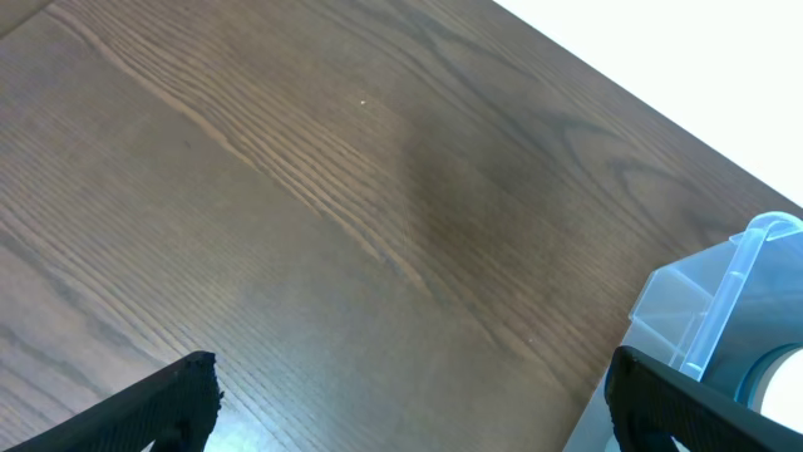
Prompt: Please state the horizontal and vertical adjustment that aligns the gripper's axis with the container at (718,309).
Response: Shift 223mm to the right and 106mm down.

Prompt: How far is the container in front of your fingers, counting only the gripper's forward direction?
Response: About 161mm along the axis.

